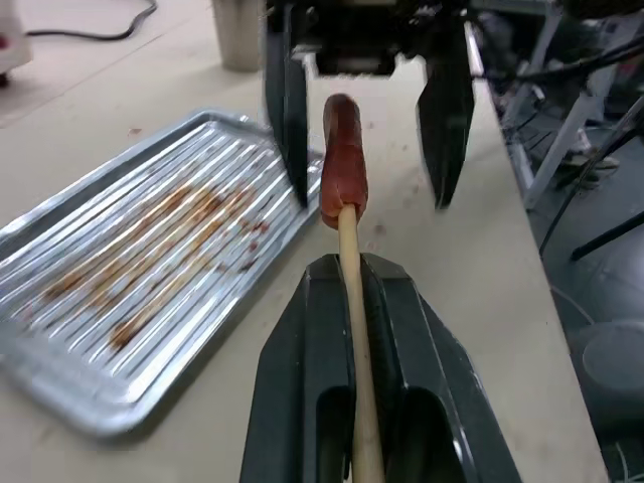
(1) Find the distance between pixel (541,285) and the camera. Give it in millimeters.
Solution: 234 mm.
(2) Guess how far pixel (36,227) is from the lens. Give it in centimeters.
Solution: 22.7 cm.
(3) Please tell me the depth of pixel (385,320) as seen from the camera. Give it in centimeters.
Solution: 6.9 cm.
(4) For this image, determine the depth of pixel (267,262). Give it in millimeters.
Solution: 221 mm.
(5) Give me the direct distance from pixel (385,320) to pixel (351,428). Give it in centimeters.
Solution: 1.8 cm.
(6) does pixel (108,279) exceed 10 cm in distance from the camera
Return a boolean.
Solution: True
